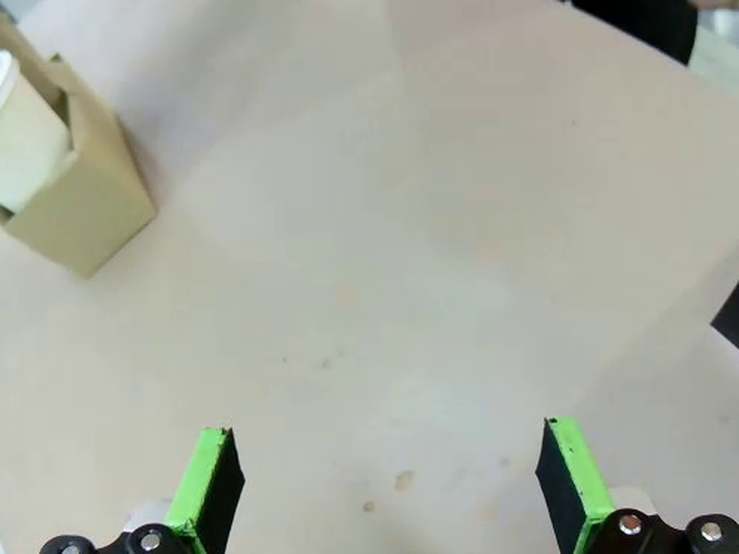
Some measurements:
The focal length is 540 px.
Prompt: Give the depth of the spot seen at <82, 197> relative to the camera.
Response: 34.8 centimetres

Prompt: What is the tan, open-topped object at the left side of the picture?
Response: It is a cardboard holder or box with a pale cup-like object inside it.

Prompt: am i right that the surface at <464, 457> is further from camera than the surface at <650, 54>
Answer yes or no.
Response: no

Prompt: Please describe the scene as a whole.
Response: A mostly empty, pale surface with a few small brownish stains fills the view. Two gripper fingers with bright green and black parts extend from the bottom edge, while a tan cardboard container holding a pale cup-like object stands at the upper left. Dark objects are partly visible at the right edge and in the upper right.

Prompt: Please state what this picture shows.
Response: The picture shows a pale, lightly stained surface viewed from above a gripper, with a cardboard container at the left and a dark object partly visible at the right.

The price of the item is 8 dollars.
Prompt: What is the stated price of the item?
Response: 8 dollars

